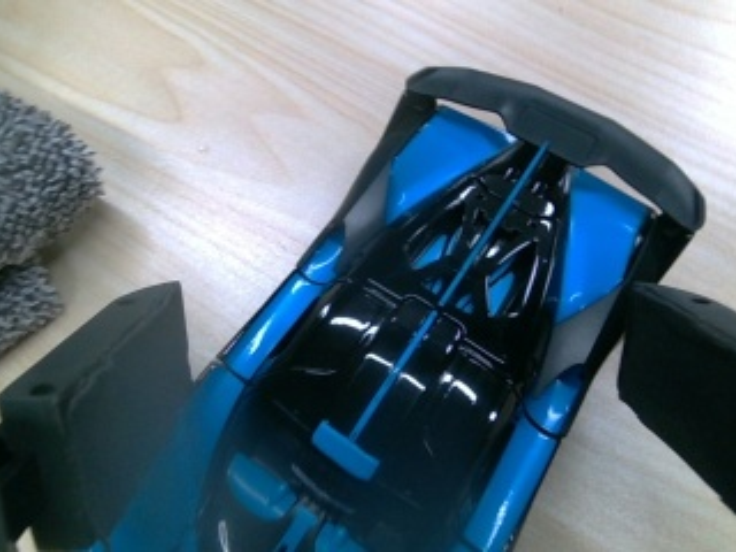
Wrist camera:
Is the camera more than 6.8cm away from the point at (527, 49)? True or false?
true
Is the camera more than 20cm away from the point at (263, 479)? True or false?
false
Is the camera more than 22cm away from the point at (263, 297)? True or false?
false
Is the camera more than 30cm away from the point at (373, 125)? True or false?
false
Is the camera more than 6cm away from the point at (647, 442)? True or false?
true
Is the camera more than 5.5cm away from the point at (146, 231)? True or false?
true
